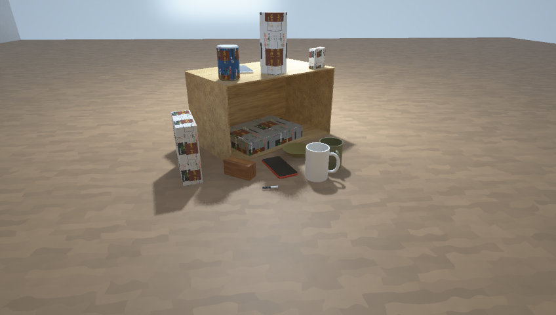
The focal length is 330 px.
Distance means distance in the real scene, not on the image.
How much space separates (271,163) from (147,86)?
1485mm

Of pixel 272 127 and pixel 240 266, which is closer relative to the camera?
pixel 240 266

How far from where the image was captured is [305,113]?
1552mm

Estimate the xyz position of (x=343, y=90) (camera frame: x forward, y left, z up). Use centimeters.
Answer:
(220.3, -44.3, 45.1)

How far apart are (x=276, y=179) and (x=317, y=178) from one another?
134mm

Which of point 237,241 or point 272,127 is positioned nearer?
point 237,241

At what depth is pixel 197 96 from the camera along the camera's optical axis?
1.233 m

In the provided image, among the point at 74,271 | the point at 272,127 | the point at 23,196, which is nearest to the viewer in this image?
the point at 74,271

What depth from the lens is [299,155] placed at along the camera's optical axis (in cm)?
120.7

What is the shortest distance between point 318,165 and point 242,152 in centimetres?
34.6

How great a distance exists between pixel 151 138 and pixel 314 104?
73.0cm

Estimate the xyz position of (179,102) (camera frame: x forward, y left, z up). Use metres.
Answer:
(1.915, 0.572, 0.320)

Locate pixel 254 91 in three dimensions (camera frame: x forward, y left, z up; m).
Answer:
(1.504, 0.107, 0.302)

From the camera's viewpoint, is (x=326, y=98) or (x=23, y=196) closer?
(x=23, y=196)

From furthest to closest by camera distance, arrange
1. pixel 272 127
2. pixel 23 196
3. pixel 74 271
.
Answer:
pixel 272 127, pixel 23 196, pixel 74 271

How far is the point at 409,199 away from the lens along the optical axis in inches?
38.64

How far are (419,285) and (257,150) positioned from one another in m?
0.747

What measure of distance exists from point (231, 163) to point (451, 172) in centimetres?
76.0

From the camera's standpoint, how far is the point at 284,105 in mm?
1652

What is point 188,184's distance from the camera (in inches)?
41.35

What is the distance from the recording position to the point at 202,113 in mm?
1237

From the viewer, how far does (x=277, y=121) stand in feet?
4.725

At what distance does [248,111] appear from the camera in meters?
1.521
